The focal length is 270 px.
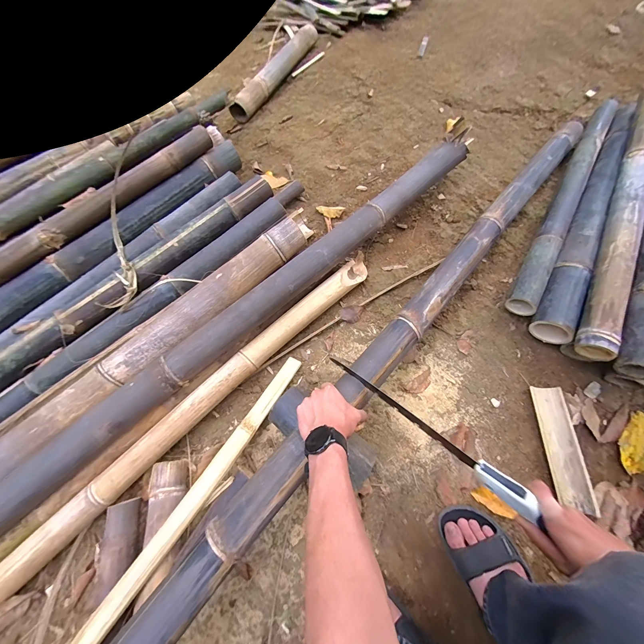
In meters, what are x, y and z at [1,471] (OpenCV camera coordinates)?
(-0.686, 0.320, 0.580)

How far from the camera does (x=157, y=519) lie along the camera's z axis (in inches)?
20.20

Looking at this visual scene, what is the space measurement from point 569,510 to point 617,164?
88.6 centimetres

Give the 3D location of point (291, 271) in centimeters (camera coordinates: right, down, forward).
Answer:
(-7.1, -11.8, 62.5)

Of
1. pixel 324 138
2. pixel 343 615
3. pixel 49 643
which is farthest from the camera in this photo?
pixel 324 138

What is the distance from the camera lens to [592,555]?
30.3cm

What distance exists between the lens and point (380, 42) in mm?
1410

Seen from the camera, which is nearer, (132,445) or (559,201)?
(132,445)

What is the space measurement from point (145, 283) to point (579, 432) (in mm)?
1101

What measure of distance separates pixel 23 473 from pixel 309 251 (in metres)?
0.686

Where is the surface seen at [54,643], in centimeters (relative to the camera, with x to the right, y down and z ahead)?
(-48.3, 58.1, 48.8)

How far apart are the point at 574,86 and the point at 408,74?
2.110 ft

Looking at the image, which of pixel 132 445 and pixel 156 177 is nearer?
pixel 132 445

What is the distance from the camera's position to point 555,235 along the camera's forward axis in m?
0.672

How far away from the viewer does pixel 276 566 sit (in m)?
0.505

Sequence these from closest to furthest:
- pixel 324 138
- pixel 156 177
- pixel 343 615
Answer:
pixel 343 615
pixel 156 177
pixel 324 138

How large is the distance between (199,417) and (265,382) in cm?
16.1

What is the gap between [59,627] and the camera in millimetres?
500

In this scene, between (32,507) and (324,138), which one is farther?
(324,138)

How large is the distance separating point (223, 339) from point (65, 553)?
1.770 ft

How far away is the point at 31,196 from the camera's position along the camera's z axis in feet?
2.761

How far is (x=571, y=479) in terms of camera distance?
0.516 meters

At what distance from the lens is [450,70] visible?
1.194m
